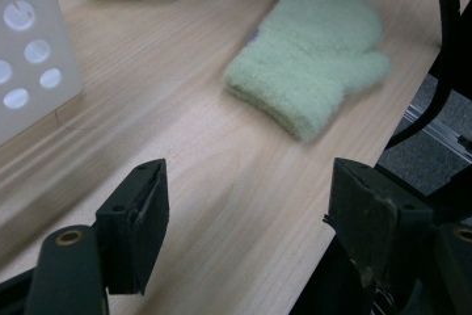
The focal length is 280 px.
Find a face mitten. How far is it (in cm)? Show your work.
Location: (310, 61)
Endpoints: (263, 20), (355, 91)
Size in the image = √((355 - 263)² + (91 - 20)²) = 116 px
Real size ≈ 6.7 cm
Depth = focal length · real size / size in the image = 280 · 6.7 / 116 = 16.2 cm
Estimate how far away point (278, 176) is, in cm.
14.1
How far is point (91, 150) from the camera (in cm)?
12.7
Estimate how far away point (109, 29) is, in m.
0.160
